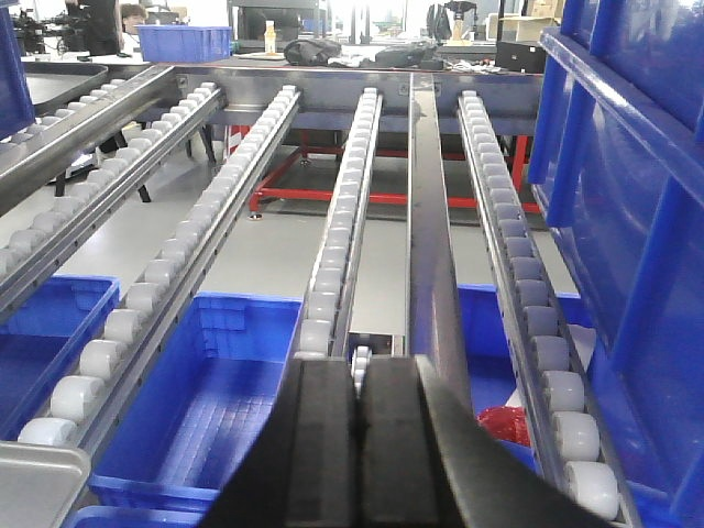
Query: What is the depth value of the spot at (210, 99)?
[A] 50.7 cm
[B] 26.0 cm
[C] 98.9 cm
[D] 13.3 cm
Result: [C]
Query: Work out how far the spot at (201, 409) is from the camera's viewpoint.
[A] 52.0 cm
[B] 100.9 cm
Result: [B]
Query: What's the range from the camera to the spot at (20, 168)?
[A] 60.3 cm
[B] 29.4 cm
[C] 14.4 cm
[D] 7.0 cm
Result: [A]
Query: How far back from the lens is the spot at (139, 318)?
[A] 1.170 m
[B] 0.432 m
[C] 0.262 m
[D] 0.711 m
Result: [B]
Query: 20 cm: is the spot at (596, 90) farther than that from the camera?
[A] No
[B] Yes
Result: [B]
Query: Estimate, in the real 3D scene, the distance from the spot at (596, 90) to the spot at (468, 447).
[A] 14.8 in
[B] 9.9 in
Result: [A]
